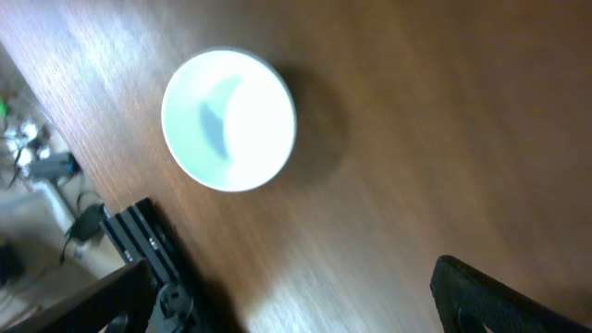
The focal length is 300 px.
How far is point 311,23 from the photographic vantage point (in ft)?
0.888

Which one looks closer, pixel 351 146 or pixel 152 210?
pixel 351 146

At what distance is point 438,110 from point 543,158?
9.9 cm

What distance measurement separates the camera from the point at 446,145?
273mm

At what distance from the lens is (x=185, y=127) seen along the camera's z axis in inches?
11.27

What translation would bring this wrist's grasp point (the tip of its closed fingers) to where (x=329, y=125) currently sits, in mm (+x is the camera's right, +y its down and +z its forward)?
(32, -74, 193)

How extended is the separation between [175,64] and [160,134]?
0.253 feet

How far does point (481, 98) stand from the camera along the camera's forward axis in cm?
25.8

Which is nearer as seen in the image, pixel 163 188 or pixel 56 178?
pixel 163 188

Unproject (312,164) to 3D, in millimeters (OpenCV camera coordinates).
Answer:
(15, -3, 301)

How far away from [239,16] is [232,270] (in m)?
0.273

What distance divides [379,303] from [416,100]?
21.5 cm

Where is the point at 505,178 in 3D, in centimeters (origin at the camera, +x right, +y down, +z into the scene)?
(18.8, 1.0, 26.9)

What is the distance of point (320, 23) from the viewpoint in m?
0.269

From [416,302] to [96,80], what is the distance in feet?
1.381

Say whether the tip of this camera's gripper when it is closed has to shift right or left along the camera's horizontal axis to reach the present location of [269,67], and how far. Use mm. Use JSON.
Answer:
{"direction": "left", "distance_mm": 23}

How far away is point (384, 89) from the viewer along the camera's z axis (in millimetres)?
272

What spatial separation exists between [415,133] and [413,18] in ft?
0.325

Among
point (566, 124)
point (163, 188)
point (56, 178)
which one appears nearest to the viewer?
point (566, 124)

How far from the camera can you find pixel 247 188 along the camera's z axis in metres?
0.280

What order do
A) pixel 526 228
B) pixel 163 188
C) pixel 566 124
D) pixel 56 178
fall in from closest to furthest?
pixel 566 124 → pixel 526 228 → pixel 163 188 → pixel 56 178

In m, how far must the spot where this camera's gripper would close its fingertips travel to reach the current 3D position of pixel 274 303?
0.285

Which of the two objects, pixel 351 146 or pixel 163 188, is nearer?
pixel 351 146

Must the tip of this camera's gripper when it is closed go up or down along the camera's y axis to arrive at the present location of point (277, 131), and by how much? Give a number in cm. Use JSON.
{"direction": "up", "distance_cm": 6.9}

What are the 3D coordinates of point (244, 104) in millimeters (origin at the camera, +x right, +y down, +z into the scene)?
(-52, -62, 298)

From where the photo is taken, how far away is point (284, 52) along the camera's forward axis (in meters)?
0.281

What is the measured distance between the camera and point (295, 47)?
0.278 metres
